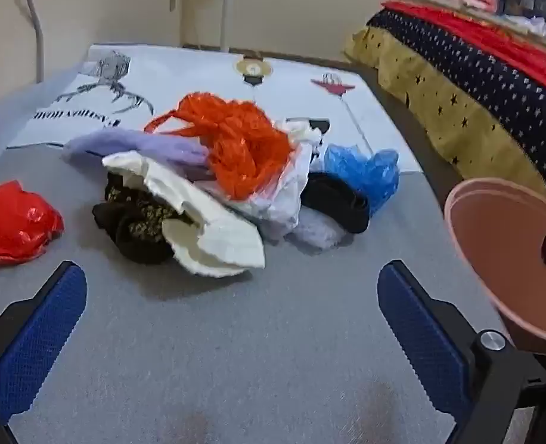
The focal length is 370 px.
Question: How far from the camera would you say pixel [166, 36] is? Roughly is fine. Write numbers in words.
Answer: one hundred twenty centimetres

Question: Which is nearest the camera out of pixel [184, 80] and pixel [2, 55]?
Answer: pixel [2, 55]

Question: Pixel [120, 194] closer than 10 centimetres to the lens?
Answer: no

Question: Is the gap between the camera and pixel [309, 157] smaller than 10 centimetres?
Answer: no

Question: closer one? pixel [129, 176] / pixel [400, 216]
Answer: pixel [129, 176]

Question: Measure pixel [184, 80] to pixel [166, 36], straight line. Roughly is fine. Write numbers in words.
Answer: eighty-seven centimetres

